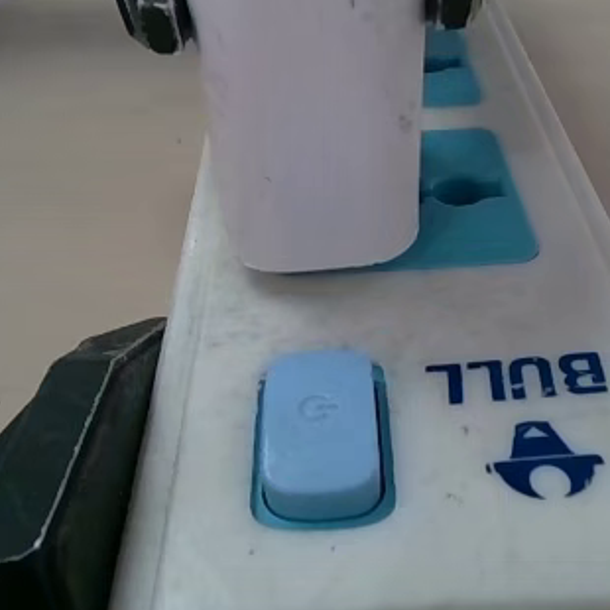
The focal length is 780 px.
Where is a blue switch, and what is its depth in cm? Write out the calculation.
Location: (317, 418)
Edges: (258, 435), (378, 435)
Size in pixels = 378 − 258 = 120 px
Actual size ≈ 1.1 cm
Depth = focal length × actual size / size in pixels = 780 × 1.1 / 120 = 7.2 cm
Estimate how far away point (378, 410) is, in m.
0.076
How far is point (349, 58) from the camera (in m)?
0.076
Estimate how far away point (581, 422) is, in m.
0.074
